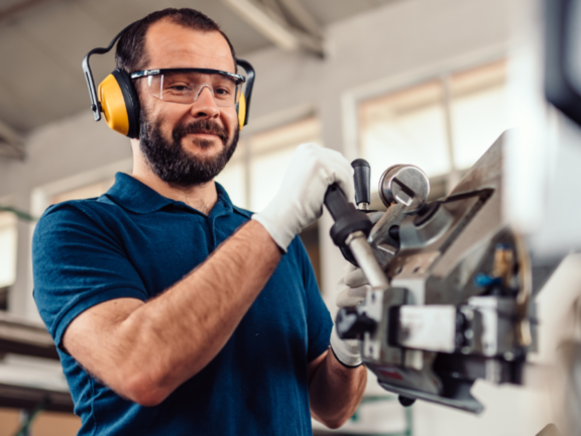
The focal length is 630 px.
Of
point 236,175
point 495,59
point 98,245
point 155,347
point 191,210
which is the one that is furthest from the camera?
point 236,175

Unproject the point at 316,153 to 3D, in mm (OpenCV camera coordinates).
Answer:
(40, -99, 979)

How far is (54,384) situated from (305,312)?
2267 mm

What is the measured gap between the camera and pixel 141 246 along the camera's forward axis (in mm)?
1121

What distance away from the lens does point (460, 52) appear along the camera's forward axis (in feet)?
14.5

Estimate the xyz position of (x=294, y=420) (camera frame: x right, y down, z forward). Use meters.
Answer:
(0.01, 0.36, 1.12)

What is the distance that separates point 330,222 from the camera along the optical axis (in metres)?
4.68

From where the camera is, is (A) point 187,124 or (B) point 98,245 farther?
(A) point 187,124

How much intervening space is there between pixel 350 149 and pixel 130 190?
144 inches

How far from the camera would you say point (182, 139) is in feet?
4.17

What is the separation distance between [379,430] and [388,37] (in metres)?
2.84

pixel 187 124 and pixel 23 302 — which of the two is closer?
pixel 187 124

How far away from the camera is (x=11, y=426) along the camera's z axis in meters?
6.25

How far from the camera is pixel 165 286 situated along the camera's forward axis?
109cm

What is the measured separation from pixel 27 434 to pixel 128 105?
3.19 metres

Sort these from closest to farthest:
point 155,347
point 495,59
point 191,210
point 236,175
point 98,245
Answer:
point 155,347 < point 98,245 < point 191,210 < point 495,59 < point 236,175

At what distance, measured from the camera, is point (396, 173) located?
914 millimetres

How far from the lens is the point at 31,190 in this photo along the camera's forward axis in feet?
22.8

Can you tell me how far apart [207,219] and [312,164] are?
38 centimetres

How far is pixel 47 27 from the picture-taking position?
18.1ft

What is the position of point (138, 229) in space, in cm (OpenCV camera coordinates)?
(-27, 2, 114)

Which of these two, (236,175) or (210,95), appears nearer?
(210,95)

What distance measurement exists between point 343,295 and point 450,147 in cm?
352
